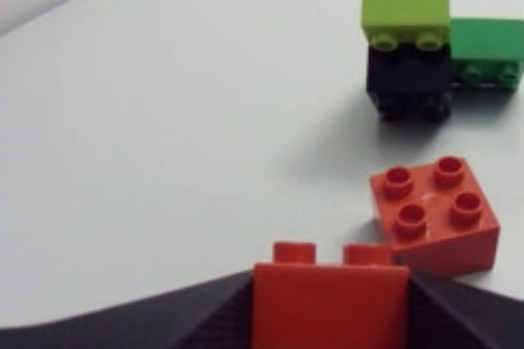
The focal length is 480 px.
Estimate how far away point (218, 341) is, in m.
0.070
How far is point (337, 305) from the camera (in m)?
0.094
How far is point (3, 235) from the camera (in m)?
0.178
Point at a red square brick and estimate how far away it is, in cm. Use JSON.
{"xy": [435, 213], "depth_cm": 13.2}
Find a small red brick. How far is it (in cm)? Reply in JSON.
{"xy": [331, 301], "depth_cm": 9.4}
